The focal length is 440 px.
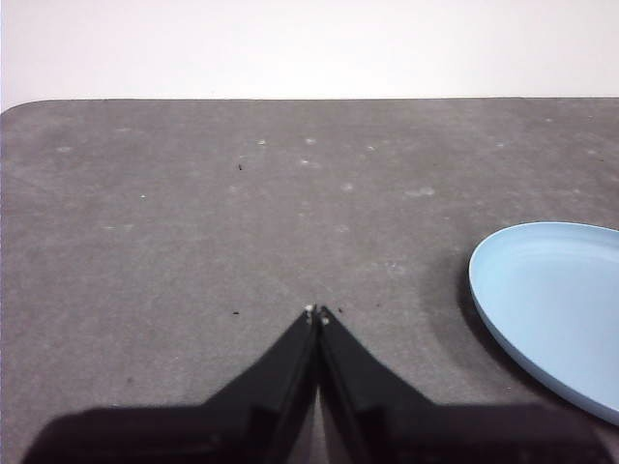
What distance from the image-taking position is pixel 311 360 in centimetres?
10.8

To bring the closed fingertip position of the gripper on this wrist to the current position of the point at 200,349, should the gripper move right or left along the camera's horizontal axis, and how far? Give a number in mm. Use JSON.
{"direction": "left", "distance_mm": 72}

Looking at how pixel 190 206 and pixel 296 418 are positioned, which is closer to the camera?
pixel 296 418

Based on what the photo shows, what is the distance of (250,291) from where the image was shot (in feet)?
1.050

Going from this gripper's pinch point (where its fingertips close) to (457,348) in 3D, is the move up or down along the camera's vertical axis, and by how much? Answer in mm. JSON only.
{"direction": "down", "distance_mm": 48}

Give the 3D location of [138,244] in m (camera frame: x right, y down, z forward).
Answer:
(-0.147, 0.009, 0.364)

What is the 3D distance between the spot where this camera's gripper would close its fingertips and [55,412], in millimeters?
182

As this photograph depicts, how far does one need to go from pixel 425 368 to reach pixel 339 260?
11.8cm

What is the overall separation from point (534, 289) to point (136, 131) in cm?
50.4

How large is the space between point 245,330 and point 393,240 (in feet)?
0.532

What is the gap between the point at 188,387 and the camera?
24.9cm

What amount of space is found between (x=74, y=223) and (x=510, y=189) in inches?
17.12

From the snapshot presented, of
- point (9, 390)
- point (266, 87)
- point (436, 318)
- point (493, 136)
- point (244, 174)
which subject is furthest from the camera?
point (266, 87)

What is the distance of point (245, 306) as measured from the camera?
0.306m

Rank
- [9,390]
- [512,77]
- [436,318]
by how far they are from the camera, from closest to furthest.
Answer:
1. [9,390]
2. [436,318]
3. [512,77]

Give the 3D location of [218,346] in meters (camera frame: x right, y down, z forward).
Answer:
(-0.062, 0.071, 0.274)

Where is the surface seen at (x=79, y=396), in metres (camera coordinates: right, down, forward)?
(-0.129, 0.089, 0.240)

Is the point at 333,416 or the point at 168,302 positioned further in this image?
the point at 168,302

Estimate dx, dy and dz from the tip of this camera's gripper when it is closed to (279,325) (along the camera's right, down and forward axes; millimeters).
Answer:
(-25, 35, 160)

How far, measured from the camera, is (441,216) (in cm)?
42.7

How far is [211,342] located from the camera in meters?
0.277

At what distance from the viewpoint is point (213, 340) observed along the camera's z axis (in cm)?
27.9

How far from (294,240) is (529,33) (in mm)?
627

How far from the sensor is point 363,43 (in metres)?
0.716

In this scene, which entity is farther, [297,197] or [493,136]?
[493,136]

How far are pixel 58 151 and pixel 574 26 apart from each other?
81.7cm

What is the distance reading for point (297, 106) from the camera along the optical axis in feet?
2.316
